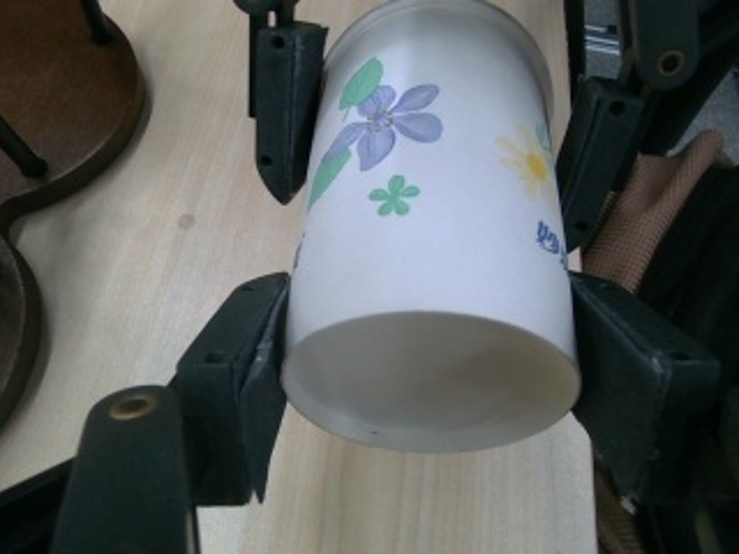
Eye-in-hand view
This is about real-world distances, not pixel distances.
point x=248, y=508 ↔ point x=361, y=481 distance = 0.034 m
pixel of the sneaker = sneaker not visible
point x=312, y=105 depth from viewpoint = 0.123 m
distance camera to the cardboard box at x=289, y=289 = not in view
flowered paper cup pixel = x=430, y=248
